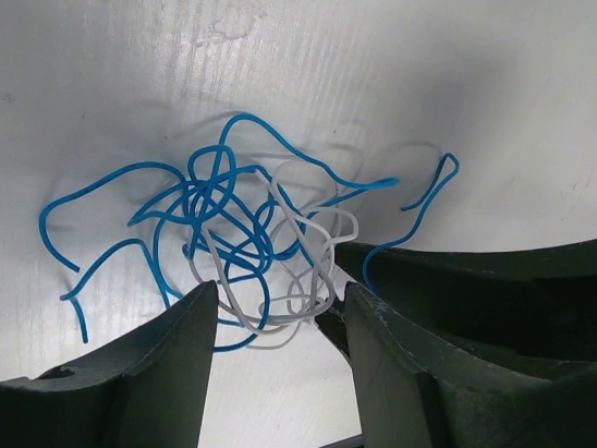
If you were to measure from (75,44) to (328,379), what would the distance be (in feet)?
0.76

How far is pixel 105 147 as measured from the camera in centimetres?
13.1

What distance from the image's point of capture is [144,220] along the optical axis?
0.15 meters

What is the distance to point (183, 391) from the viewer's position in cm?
9.7

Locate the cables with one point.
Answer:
(217, 196)

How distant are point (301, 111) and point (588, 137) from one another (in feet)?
0.71

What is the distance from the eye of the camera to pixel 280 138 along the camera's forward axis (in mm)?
160

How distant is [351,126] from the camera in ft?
0.58

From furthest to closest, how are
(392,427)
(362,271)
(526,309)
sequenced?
1. (362,271)
2. (526,309)
3. (392,427)

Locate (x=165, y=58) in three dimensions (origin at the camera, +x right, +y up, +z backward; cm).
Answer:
(-4.0, 4.9, -12.7)

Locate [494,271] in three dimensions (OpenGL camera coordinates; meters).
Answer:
(0.080, -0.020, -0.176)

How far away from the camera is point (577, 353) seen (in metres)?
0.16

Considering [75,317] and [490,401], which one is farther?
[75,317]

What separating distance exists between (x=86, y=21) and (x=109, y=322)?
108 mm

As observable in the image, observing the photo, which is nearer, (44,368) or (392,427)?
(392,427)

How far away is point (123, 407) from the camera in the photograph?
0.06 metres

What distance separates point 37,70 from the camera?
0.369 feet

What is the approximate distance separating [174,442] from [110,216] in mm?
82

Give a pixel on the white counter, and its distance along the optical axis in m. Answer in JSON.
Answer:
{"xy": [424, 60], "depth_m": 0.176}
